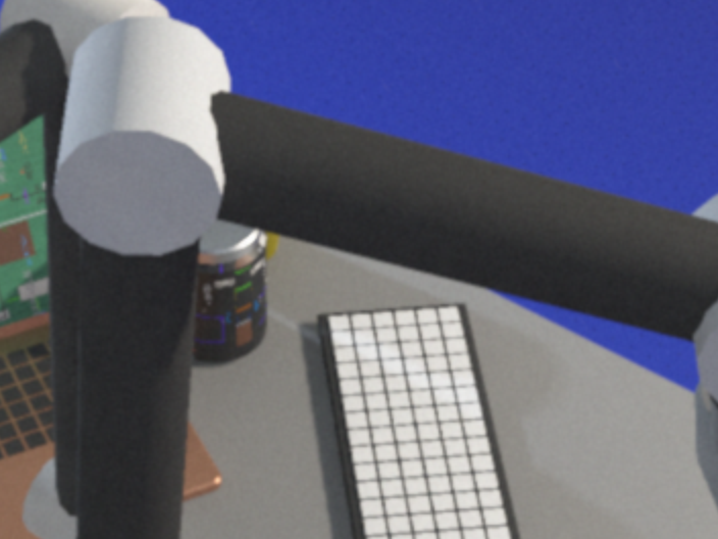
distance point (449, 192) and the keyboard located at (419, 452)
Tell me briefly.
I'd say 0.70 m.
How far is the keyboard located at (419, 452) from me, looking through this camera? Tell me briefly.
I'd say 1.78 m.
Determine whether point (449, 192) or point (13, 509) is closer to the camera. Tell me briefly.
point (449, 192)
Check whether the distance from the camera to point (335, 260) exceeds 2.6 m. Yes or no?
no
